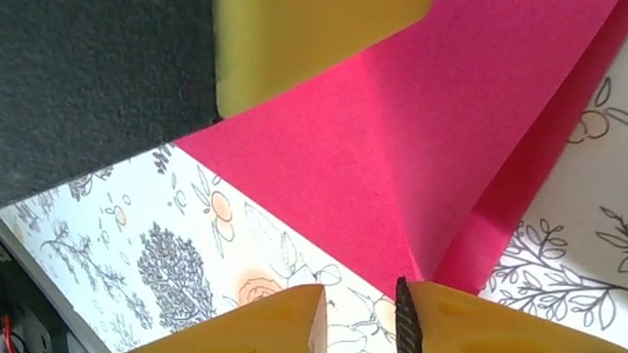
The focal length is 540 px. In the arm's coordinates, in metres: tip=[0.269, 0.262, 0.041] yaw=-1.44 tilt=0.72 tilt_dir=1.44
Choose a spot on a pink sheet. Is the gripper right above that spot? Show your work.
Pink sheet: at (374, 158)
Where the gripper would land: (452, 239)
Error right in the picture: about -0.021 m
Error up in the picture: about 0.014 m
Picture right, in the arm's axes = (cos(yaw), sin(yaw)) = (cos(-1.44), sin(-1.44)) = (0.130, -0.991)
Picture up, in the arm's axes = (-sin(yaw), cos(yaw)) = (0.991, 0.130)
Move = error right * picture right + error up * picture up = -0.021 * (0.130, -0.991) + 0.014 * (0.991, 0.130) = (0.011, 0.023) m
New position = tip + move = (0.269, 0.262) + (0.011, 0.023) = (0.280, 0.285) m
Length of the move = sqrt(0.011^2 + 0.023^2) = 0.025 m
Lined up (within 0.02 m)? 0.025 >= 0.02, so no
